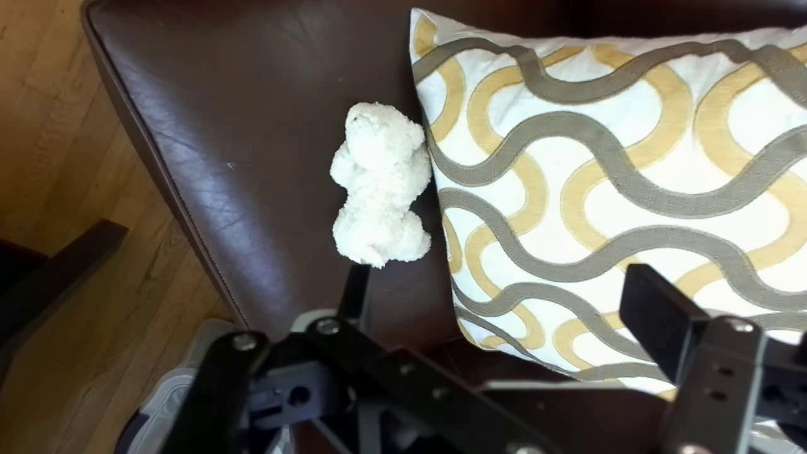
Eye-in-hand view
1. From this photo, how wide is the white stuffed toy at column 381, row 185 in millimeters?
93 mm.
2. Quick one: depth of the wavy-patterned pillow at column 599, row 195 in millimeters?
390 mm.
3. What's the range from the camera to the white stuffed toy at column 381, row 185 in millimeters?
467 mm.
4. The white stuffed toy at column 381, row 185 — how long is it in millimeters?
165 mm.
